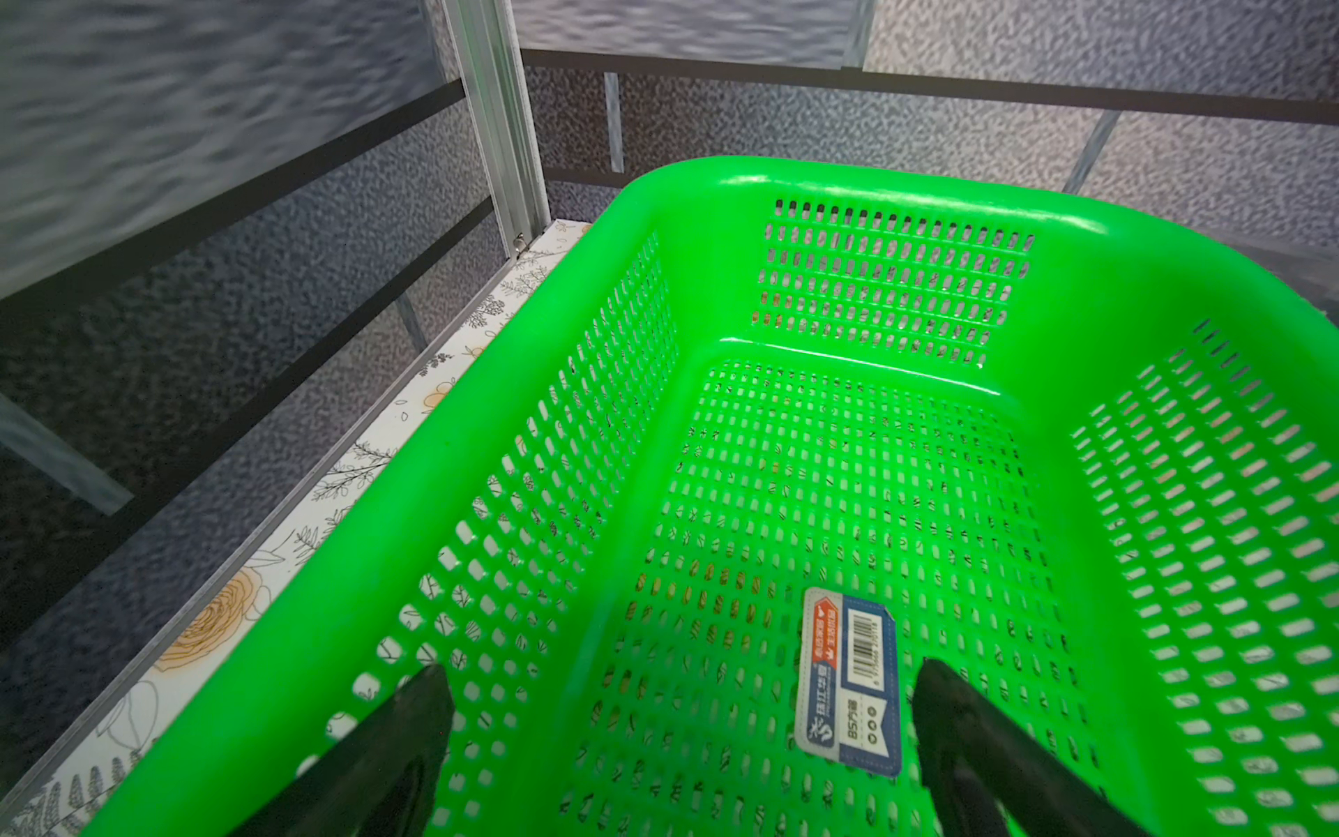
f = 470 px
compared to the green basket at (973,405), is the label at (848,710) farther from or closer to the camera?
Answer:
Closer
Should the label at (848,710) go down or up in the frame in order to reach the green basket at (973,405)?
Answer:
Up
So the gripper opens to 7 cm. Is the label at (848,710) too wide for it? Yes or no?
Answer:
No
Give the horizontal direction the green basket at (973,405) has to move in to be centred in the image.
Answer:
Left
